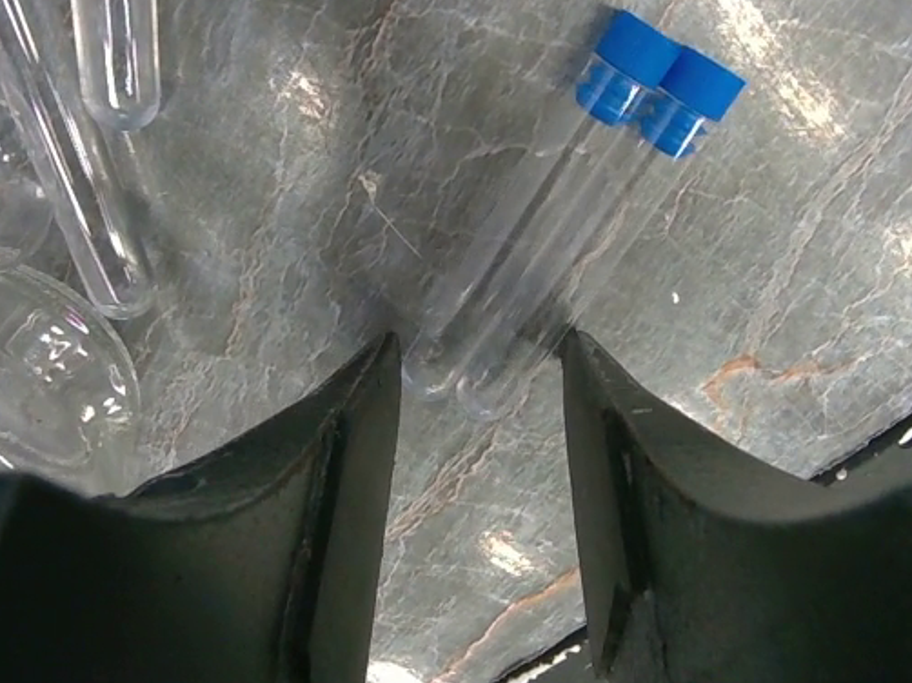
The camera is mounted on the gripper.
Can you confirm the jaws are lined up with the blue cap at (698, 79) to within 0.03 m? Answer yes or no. no
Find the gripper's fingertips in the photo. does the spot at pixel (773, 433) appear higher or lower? lower
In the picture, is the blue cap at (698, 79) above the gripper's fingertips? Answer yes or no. yes
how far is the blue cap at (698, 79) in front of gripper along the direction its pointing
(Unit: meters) 0.022 m
